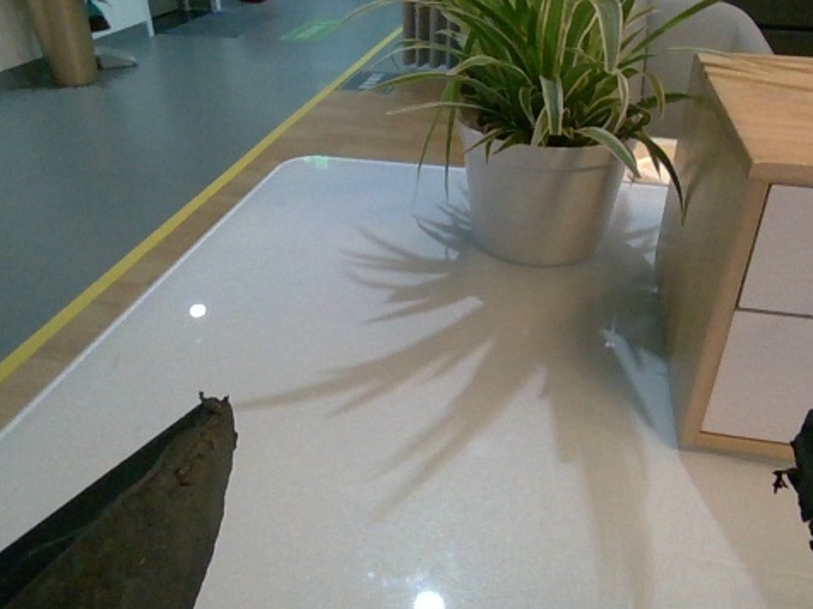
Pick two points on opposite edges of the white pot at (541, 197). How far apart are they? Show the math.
Physical span ~ 13.9 cm
Opposite edges: (467, 186), (610, 215)
Span in pixels = sqrt((610 - 467)**2 + (215 - 186)**2) = 146 px
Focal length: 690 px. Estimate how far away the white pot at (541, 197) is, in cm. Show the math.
Depth = focal length * physical span / span in pixels = 690 * 13.9 / 146 = 65.7 cm
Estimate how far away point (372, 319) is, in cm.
59.7
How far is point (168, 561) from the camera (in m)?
0.081
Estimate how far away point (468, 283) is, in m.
0.652
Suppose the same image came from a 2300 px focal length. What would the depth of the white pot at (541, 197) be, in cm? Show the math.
Depth = focal length * physical span / span in pixels = 2300 * 13.9 / 146 = 219.0 cm
